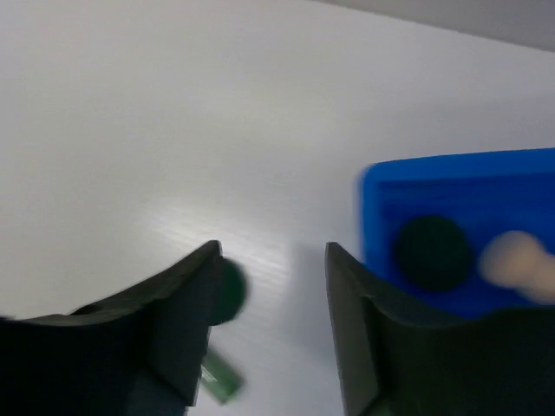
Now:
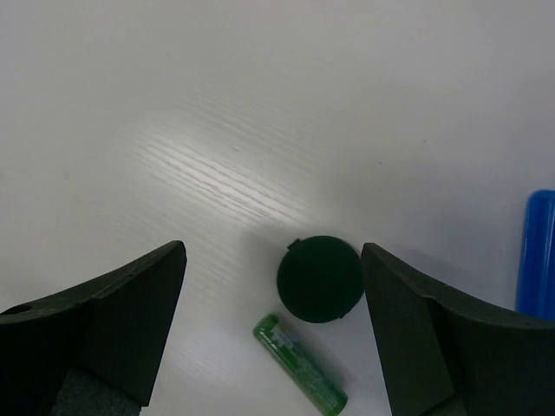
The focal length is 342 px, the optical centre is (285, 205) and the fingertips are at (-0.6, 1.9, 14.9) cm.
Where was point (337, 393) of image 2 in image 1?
[230, 382]
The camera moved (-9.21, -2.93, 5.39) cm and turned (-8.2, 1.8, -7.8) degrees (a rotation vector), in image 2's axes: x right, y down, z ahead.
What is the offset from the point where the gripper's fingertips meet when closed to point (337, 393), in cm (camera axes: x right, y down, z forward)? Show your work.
Match in image 1: (230, 382)
Lens distortion: small
Corrected for the turn = (230, 382) rotated by (8.2, -1.8, 7.8) degrees = (203, 316)
Shift in x = 203 - 337 = -134 px
Pixels from centre = 203 - 285 = -82 px
Depth = (focal length × move right - pixels from centre × move ahead) / shift = (342 × (-9.21) - (-82) × 5.39) / (-134) = (-3149.82 - (-441.98)) / (-134) = -2707.84 / (-134) = 20.2 cm
Right of the camera ≈ 3.1 cm
Down from the camera ≈ 11.3 cm
From the fingertips = (right, down, depth) - fingertips = (3.1, 11.3, 20.2) - (-0.6, 1.9, 14.9) = (3.7, 9.4, 5.3) cm
Is that point where the fingertips would close? no
